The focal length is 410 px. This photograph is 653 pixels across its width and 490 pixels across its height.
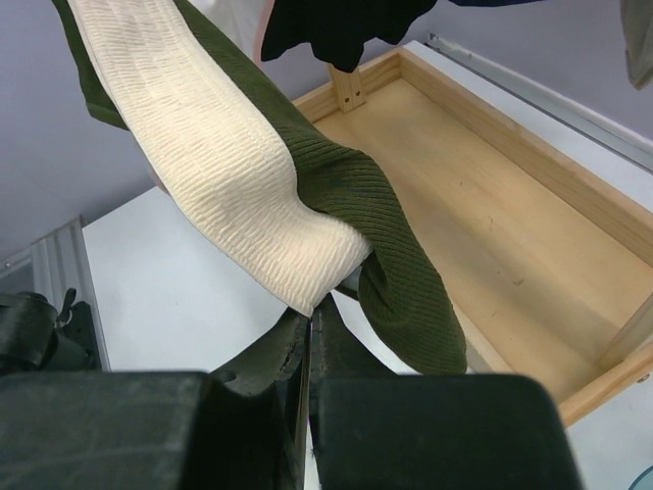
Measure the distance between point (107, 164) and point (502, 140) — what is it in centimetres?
61.3

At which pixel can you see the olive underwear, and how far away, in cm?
(397,255), 13.5 cm

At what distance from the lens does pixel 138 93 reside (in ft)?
0.418

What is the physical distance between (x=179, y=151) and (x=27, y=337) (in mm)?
417

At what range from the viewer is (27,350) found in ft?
1.351

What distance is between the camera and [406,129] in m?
0.630

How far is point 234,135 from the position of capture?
125 millimetres

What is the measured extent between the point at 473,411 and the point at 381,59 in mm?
725

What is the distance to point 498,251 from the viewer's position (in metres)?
0.477

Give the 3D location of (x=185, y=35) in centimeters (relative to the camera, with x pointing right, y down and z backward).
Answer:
(-4.9, -7.3, -13.8)

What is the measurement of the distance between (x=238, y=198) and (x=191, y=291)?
0.466 metres

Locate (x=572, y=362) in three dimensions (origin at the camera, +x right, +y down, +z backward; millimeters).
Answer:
(240, 113, -393)

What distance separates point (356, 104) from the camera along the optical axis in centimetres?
67.9

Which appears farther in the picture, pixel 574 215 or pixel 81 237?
pixel 81 237

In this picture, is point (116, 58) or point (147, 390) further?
point (116, 58)

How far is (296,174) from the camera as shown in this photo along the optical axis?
0.130 m

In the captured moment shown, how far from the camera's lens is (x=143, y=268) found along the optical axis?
59.7cm

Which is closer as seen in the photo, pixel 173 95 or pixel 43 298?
pixel 173 95
